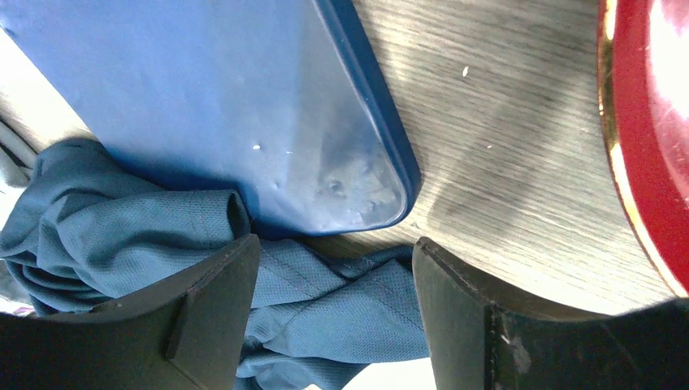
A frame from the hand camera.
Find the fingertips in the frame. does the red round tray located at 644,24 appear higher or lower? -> higher
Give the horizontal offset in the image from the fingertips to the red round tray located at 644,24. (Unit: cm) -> right 7.5
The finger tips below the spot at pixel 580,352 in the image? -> no
